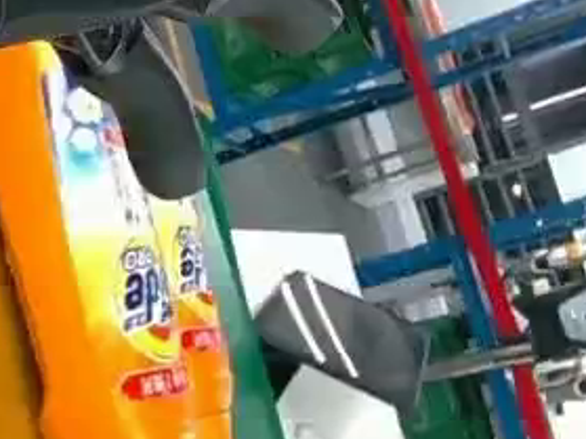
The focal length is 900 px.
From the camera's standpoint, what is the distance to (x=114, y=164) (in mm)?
475

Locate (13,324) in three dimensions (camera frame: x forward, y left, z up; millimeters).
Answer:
(447, 144, -54)

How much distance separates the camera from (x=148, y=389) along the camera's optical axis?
1.456ft

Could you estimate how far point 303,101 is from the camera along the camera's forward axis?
2722mm

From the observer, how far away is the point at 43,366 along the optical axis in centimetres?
43.3

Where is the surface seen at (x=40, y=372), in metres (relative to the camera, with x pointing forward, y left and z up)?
(0.460, 0.133, -0.081)

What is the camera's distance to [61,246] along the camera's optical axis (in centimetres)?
42.5

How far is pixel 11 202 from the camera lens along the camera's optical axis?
0.432m

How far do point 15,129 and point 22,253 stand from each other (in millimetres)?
62

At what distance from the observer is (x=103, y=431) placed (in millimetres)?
425

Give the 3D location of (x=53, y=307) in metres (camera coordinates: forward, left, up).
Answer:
(0.425, 0.117, -0.043)

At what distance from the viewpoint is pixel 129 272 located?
0.462 metres

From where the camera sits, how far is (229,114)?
272.6 centimetres
